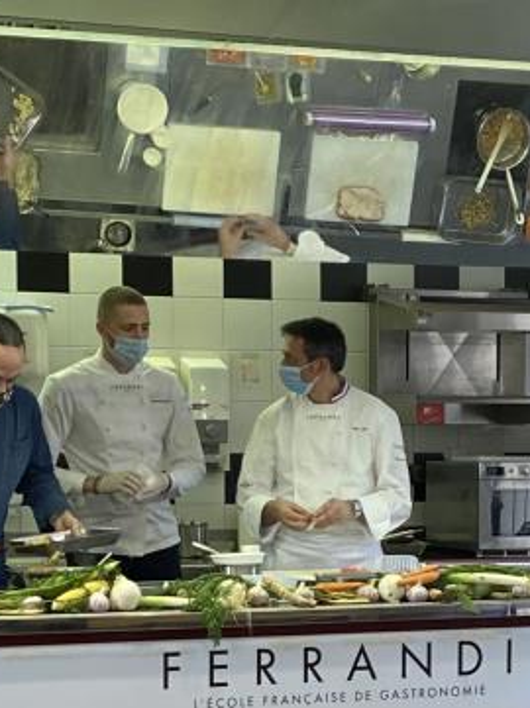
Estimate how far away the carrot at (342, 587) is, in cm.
368.5
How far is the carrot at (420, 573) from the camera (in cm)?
379.5
